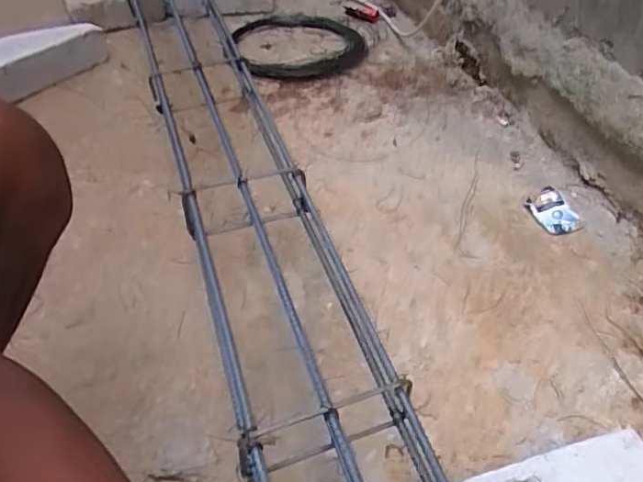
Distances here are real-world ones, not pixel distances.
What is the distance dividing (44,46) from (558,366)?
1.165m

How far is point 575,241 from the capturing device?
806 mm

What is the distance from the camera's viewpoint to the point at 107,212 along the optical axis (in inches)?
35.27

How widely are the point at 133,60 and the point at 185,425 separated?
3.043 ft

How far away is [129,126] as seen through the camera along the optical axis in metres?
1.097

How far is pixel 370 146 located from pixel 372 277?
0.332 m

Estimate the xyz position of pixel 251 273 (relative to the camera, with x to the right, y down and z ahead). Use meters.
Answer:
(-0.095, 0.043, 0.795)

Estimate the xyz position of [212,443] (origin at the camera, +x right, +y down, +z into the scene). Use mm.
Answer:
(-112, 214, 621)

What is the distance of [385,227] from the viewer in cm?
84.4

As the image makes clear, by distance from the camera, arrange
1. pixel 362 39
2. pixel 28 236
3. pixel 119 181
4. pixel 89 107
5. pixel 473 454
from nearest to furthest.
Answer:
pixel 28 236 → pixel 473 454 → pixel 119 181 → pixel 89 107 → pixel 362 39

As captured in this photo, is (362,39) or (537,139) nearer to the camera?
(537,139)

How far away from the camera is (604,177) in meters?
0.839

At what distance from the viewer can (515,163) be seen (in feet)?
3.138

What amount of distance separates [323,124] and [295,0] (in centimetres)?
85.6

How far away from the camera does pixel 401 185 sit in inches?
35.76

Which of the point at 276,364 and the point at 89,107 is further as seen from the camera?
the point at 89,107

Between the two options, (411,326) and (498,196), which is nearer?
(411,326)

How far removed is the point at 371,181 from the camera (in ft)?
3.001

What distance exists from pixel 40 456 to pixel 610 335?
63.6cm

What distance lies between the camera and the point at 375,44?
53.59 inches

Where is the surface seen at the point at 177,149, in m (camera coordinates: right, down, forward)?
(-0.183, -0.120, 0.741)

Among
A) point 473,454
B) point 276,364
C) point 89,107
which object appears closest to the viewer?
point 473,454

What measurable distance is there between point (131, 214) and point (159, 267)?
0.153 meters
